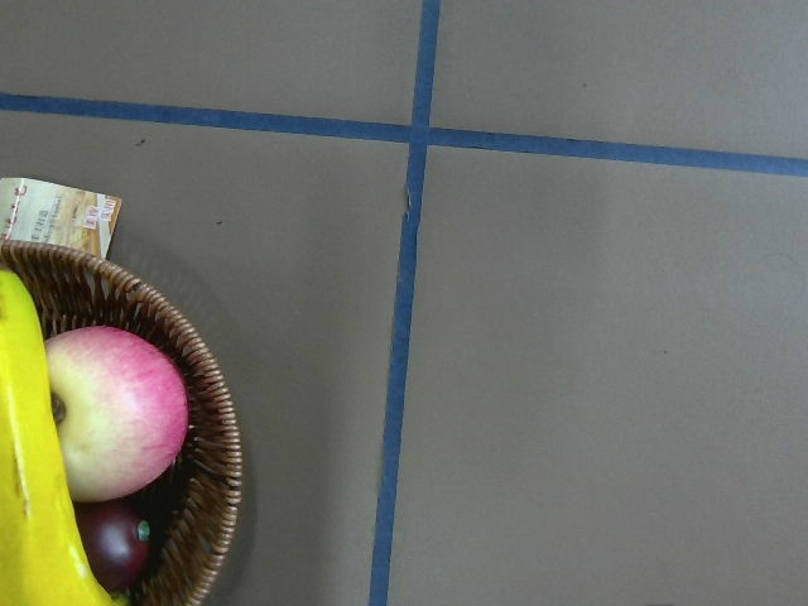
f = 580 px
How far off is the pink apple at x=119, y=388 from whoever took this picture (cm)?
26.0 cm
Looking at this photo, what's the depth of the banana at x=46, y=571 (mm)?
220 mm
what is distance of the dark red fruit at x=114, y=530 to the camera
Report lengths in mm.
283 mm
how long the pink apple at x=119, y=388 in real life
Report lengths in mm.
79 mm
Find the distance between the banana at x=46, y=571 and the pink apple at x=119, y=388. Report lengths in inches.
3.0 in
